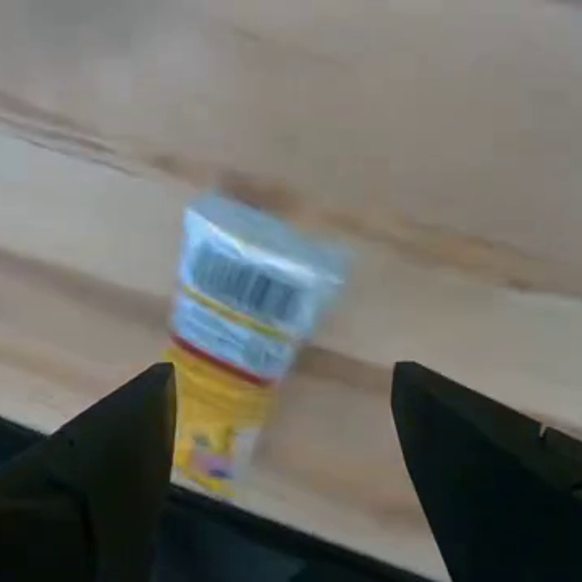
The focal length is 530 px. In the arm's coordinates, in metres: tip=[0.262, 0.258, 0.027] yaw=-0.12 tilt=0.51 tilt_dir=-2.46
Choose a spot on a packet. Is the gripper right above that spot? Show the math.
Packet: at (235, 341)
Going straight down, the gripper lands at: (311, 337)
Gap right in the picture ≈ -0.016 m
Gap up in the picture ≈ -0.003 m
Picture right, in the arm's axes = (cos(yaw), sin(yaw)) = (cos(-0.12), sin(-0.12)) = (0.993, -0.120)
Picture up, in the arm's axes = (-sin(yaw), cos(yaw)) = (0.120, 0.993)
Move = gap right · picture right + gap up · picture up = -0.016 · (0.993, -0.120) + (-0.003) · (0.120, 0.993) = (-0.016, -0.001) m
Goal = tip + move = (0.262, 0.258) + (-0.016, -0.001) = (0.246, 0.257) m
Distance to move = √((-0.016)² + (-0.001)²) = 0.016 m
Lined up (within 0.02 m)? 0.016 < 0.02, so yes
